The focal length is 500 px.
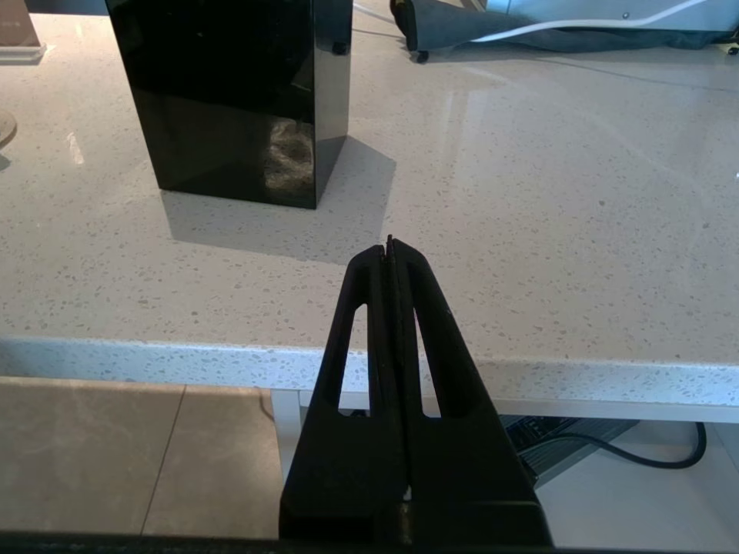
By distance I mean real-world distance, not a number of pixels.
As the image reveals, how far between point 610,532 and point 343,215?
3.369ft

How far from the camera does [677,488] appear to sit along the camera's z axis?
111.5 cm

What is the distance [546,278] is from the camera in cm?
34.4

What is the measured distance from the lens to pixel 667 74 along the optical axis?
62.5 cm

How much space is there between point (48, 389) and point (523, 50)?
1.243 metres

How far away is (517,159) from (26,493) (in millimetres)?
1160

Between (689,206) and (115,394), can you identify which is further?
(115,394)

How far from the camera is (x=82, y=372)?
29.4 centimetres

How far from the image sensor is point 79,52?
0.570 meters

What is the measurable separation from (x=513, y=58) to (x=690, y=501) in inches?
40.43

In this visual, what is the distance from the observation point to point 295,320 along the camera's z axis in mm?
298

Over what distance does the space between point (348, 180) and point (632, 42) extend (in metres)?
0.529

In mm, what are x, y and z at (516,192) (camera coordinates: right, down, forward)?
(119, -69, 412)

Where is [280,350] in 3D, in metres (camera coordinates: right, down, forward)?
(-0.051, 0.042, 0.283)

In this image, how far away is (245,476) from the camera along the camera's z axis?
1.059 m

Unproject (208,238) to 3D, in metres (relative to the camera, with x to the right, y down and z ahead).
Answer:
(-0.114, -0.027, 0.347)

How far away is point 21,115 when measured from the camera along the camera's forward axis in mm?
465

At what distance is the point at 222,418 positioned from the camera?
1144mm

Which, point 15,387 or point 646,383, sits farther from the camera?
point 15,387

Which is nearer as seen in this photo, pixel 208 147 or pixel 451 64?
pixel 208 147

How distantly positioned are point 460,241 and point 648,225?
155 millimetres

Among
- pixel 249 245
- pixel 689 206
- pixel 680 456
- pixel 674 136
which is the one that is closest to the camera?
pixel 249 245

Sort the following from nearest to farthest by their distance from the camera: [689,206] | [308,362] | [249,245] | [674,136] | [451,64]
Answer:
[308,362]
[249,245]
[689,206]
[674,136]
[451,64]
